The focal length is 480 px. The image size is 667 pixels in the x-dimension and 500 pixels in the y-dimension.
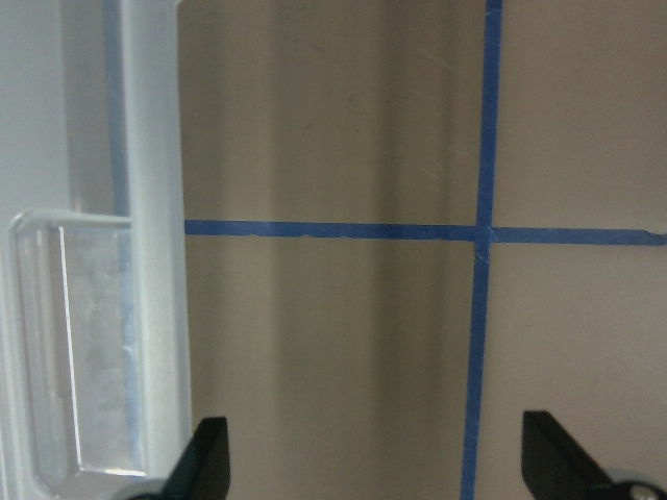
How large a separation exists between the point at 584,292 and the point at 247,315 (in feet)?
0.731

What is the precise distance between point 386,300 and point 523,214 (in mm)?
104

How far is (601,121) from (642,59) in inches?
1.68

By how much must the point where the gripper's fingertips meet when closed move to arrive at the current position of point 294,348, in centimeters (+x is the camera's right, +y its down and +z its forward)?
(-4.0, 1.0, 17.1)

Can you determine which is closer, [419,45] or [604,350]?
[419,45]

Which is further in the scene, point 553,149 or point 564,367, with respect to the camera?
point 564,367

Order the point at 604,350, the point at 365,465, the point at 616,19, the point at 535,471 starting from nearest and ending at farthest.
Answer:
the point at 535,471 < the point at 616,19 < the point at 604,350 < the point at 365,465

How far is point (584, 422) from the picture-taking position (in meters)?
0.329

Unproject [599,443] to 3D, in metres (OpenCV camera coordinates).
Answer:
(0.181, 0.133, 0.331)

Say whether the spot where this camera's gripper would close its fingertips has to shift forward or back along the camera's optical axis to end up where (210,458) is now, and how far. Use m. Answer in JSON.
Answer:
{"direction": "back", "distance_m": 0.035}

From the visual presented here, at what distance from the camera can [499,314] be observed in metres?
0.321

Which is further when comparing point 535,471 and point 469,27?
point 469,27

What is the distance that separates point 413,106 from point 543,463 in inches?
8.99

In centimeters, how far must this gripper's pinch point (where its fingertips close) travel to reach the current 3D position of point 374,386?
17.7

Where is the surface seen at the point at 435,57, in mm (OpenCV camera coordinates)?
(61, -118, 298)

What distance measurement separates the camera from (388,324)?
326 mm

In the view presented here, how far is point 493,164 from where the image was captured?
12.06 inches

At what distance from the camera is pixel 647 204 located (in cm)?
30.5

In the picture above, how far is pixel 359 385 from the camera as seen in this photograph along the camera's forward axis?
333mm

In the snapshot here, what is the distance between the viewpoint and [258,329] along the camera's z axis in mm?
331

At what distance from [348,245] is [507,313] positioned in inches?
4.48

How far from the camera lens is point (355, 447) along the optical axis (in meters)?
0.340

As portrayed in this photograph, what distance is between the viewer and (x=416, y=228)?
31.5cm

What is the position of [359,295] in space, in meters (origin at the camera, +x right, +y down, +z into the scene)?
(0.016, 0.030, 0.324)

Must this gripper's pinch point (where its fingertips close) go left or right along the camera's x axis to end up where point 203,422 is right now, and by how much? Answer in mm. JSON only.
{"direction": "left", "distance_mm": 50}

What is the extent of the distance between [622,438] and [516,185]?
18.9cm

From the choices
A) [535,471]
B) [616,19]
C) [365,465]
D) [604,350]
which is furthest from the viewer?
[365,465]
